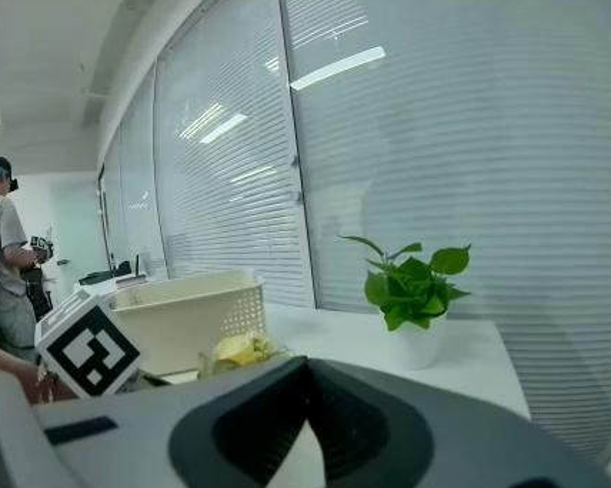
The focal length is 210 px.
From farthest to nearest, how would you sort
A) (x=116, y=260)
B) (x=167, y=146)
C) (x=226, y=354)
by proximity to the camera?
(x=116, y=260), (x=167, y=146), (x=226, y=354)

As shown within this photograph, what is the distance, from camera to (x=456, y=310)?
1.361 feet

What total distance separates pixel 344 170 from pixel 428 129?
0.732 feet

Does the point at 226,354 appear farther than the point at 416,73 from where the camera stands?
No

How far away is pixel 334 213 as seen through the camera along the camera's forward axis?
56.4 centimetres

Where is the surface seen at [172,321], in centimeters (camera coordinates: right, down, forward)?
(-22.8, 13.0, 32.4)

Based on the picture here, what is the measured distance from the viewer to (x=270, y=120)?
0.637m

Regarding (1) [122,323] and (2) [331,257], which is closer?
(1) [122,323]

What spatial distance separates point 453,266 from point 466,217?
7.26 inches

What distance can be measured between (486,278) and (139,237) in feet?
7.097

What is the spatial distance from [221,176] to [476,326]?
929 mm

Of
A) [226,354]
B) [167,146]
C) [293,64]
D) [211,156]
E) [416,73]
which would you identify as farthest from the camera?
[167,146]

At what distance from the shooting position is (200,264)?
0.996 metres

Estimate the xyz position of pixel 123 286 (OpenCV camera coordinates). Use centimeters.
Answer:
(-135.3, 29.8, 132.9)

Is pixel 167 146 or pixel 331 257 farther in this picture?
pixel 167 146

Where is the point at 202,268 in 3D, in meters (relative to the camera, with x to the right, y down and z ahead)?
(-0.502, 0.118, 0.994)

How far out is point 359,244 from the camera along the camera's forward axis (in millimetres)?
538

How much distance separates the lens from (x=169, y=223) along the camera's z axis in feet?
3.811

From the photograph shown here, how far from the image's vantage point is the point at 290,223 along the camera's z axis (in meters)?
0.643

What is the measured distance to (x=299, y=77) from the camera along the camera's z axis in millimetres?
563

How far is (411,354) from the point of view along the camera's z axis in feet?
0.908

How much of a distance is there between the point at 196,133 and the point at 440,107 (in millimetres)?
969

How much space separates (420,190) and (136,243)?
214.6 cm
